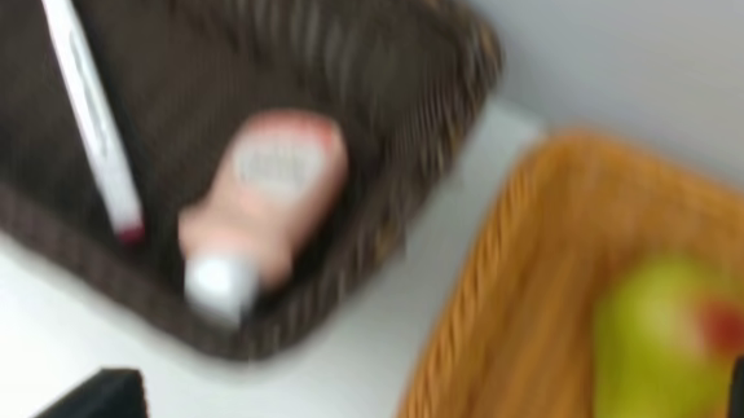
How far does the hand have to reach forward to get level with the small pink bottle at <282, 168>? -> Around 23.4 cm.
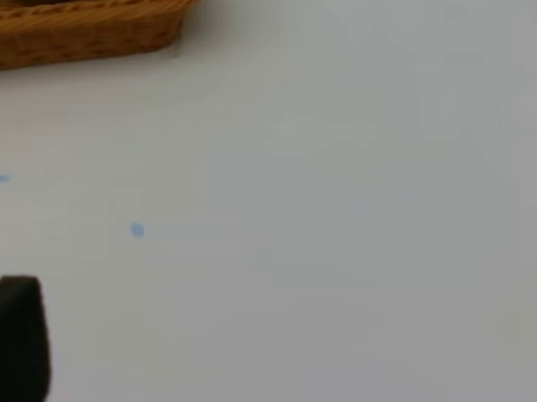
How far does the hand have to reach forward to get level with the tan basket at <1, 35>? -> Around 36.3 cm.
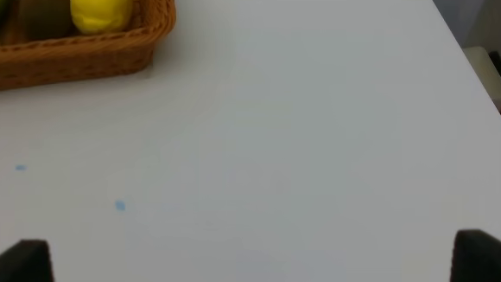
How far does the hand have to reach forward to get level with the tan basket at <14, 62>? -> Around 36.4 cm.
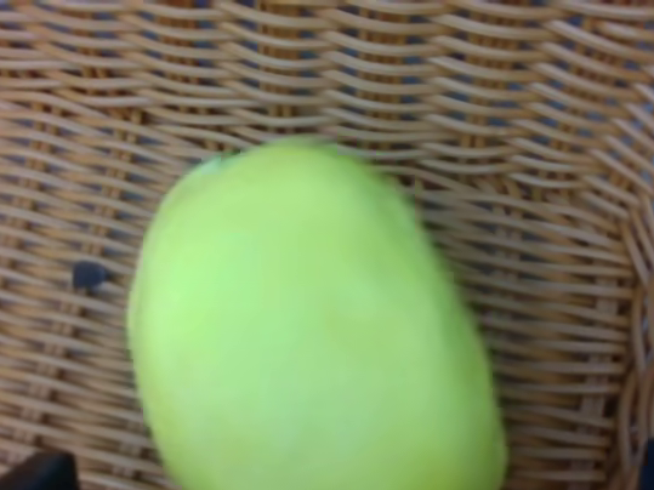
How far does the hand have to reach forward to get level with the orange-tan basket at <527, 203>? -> Around 8.9 cm.
